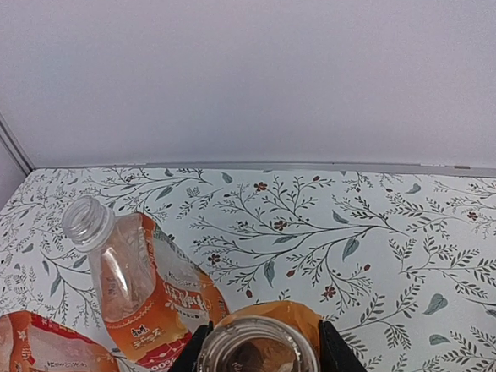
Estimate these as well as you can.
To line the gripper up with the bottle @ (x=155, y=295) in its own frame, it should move 6.2 cm to the left and 3.3 cm down.
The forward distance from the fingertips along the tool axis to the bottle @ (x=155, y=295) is 4.9 cm.
